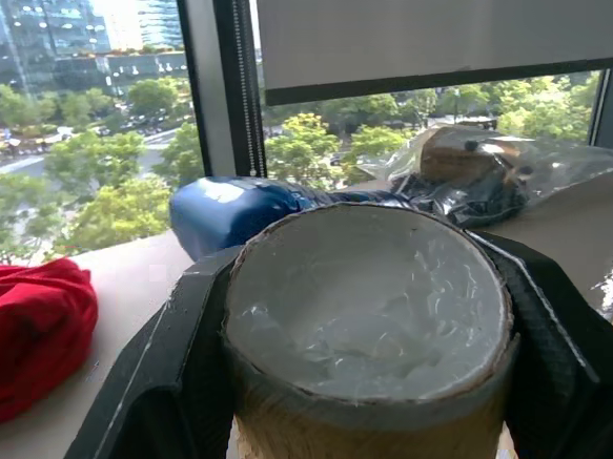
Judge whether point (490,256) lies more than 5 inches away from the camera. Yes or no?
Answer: no
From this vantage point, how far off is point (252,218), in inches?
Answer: 13.1
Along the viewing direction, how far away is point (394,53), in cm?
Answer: 84.8
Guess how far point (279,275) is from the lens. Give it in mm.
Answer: 78
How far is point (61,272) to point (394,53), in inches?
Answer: 29.5
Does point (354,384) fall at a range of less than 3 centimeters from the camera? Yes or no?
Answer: no
